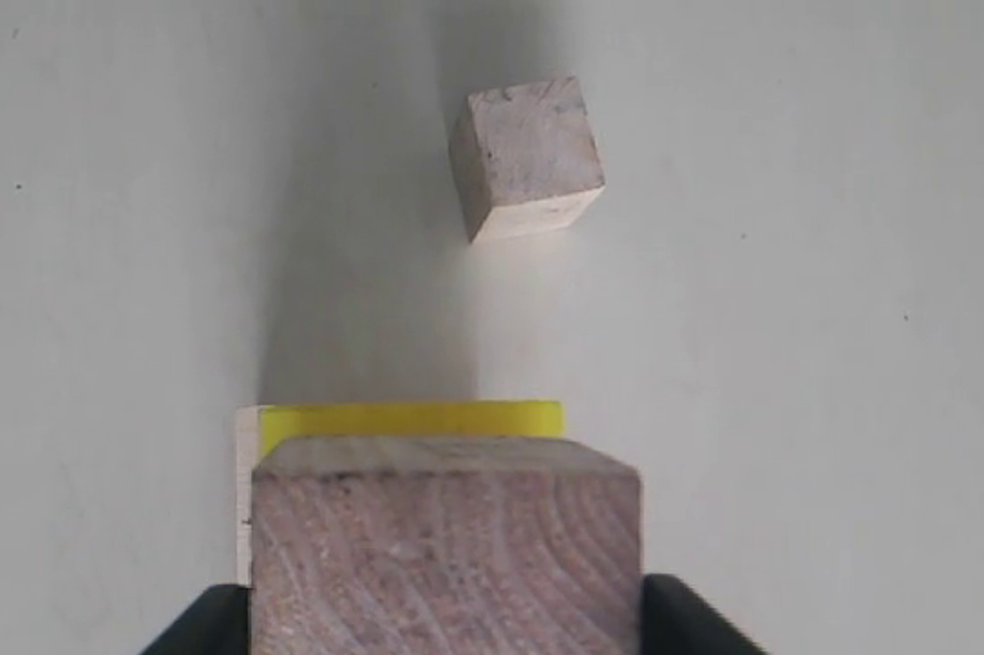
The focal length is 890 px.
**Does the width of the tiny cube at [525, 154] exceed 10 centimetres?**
nope

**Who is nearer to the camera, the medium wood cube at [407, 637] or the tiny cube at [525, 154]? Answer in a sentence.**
The medium wood cube is nearer the lens.

